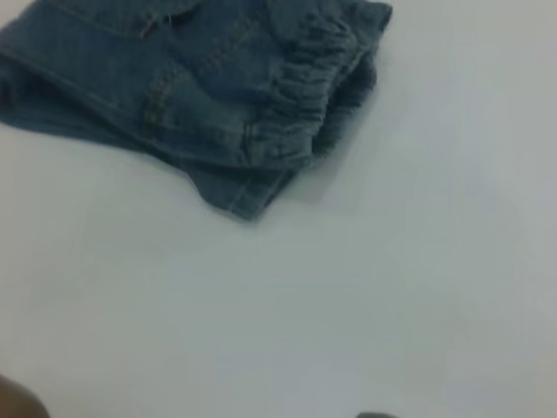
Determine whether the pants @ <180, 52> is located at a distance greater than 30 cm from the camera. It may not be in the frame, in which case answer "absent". yep
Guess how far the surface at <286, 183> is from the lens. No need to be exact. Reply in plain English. Relative to the camera, the surface at <286, 183> sits at a depth of 51 cm.
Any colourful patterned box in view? nope
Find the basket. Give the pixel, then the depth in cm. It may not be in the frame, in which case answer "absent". absent
